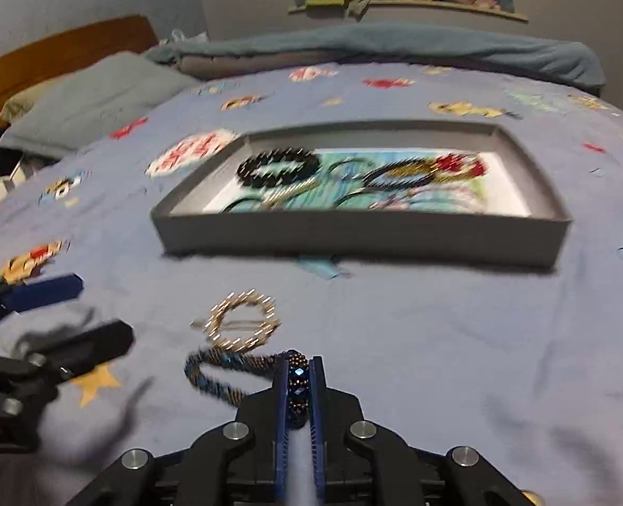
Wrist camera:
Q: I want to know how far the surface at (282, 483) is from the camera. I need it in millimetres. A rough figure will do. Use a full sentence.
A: The surface at (282, 483) is at a depth of 57 mm.
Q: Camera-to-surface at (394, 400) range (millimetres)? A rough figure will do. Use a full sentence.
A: The depth of the surface at (394, 400) is 120 mm.
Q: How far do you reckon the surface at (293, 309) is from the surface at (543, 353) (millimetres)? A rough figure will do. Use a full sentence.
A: Going straight from the surface at (293, 309) to the surface at (543, 353) covers 134 mm.
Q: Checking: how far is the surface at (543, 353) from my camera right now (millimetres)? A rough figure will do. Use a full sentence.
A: The surface at (543, 353) appears at a camera distance of 122 mm.
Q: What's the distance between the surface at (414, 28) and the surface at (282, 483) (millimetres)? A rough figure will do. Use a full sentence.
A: The surface at (414, 28) and the surface at (282, 483) sit about 1271 mm from each other.
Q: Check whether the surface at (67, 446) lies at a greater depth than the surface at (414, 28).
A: nope
